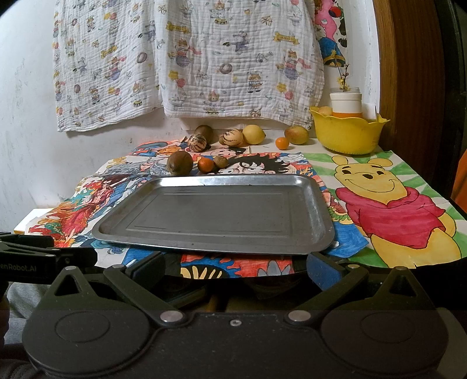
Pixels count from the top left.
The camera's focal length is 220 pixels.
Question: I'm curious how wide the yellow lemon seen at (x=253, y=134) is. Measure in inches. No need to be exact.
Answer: 2

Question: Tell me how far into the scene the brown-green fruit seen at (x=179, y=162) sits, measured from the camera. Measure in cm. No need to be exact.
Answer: 39

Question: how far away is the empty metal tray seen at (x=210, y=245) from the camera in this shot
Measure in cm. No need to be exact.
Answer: 22

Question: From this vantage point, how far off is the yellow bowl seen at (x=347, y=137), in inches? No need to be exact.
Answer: 17

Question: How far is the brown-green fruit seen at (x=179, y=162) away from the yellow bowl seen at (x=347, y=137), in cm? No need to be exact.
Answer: 37

